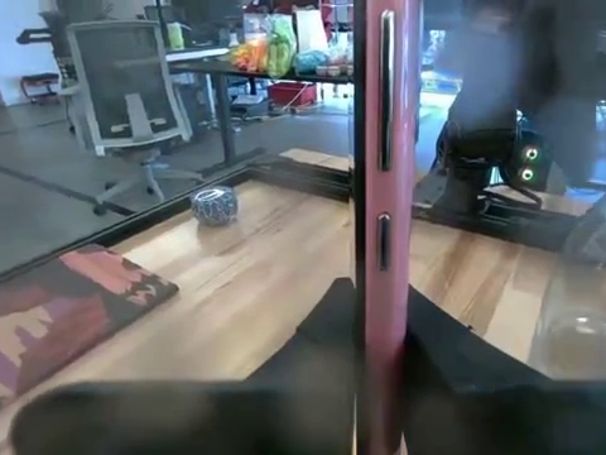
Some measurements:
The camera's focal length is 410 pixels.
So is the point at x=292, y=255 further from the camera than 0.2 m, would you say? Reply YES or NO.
YES.
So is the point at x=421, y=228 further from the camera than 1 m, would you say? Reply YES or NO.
NO.
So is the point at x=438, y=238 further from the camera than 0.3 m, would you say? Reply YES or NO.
YES.
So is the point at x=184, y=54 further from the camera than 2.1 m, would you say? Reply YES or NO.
YES.
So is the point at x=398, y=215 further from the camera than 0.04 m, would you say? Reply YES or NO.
YES.
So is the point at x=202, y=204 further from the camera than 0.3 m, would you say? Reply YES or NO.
YES.
